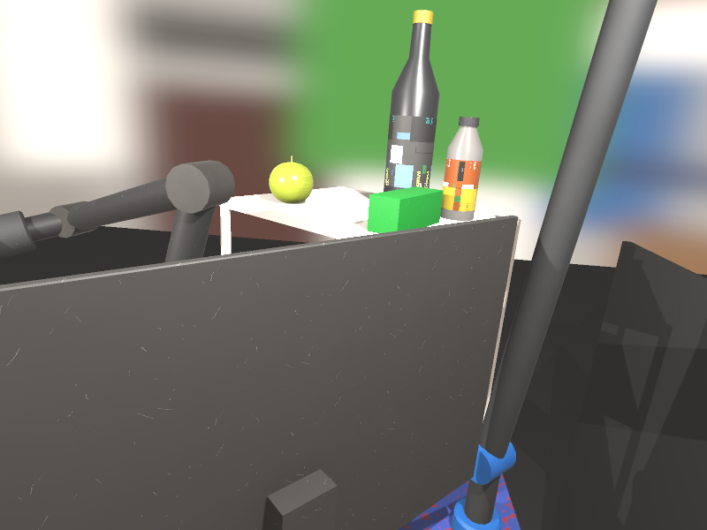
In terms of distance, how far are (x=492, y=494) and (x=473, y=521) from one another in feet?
0.185

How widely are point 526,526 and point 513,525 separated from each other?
50.18 inches

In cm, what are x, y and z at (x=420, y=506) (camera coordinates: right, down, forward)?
(8.1, 29.4, 56.2)

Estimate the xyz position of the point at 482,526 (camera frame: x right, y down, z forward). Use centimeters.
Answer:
(18.7, 38.0, 67.0)

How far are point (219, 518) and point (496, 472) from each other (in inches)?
16.23

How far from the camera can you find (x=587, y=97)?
0.471 metres

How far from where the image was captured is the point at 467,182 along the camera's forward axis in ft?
2.296

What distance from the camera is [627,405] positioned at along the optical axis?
1078 mm

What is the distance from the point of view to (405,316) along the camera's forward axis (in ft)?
1.454

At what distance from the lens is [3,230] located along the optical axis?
73.3 cm

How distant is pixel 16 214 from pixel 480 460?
0.814 meters

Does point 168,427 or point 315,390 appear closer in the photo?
point 168,427

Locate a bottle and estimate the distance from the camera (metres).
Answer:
[413, 114], 0.708 metres

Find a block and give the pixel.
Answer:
(404, 209)

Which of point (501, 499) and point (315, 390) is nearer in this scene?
point (315, 390)

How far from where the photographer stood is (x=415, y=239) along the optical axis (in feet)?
1.386

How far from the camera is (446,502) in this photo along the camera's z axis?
0.755 meters

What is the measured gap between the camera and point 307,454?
40.8cm
